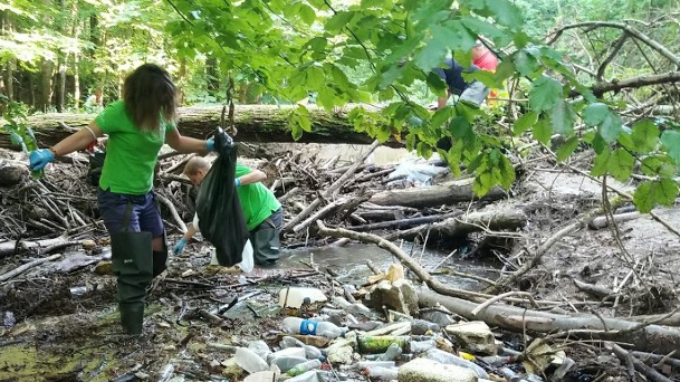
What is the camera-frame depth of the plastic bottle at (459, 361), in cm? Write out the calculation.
Opposite edges: (426, 350), (487, 374)
True size parallel to the image plane ≈ 40.9 cm
Size in pixels = √((487 - 426)² + (374 - 350)²) = 66 px
Focal length ≈ 560 px
Depth = focal length · true size / size in pixels = 560 · 40.9 / 66 = 347.0 cm
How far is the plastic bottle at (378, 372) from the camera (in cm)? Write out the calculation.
Opposite edges: (364, 372), (397, 374)
True size parallel to the image plane ≈ 20.4 cm
Size in pixels = √((397 - 364)² + (374 - 372)²) = 33 px
Depth = focal length · true size / size in pixels = 560 · 20.4 / 33 = 346.2 cm
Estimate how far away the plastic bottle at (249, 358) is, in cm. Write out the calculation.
Opposite edges: (236, 347), (266, 370)
True size parallel to the image plane ≈ 23.0 cm
Size in pixels = √((266 - 236)² + (370 - 347)²) = 38 px
Depth = focal length · true size / size in pixels = 560 · 23.0 / 38 = 338.9 cm
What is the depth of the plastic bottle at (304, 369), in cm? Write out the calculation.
Opposite edges: (286, 373), (321, 362)
True size parallel to the image plane ≈ 22.5 cm
Size in pixels = √((321 - 286)² + (373 - 362)²) = 37 px
Depth = focal length · true size / size in pixels = 560 · 22.5 / 37 = 340.5 cm
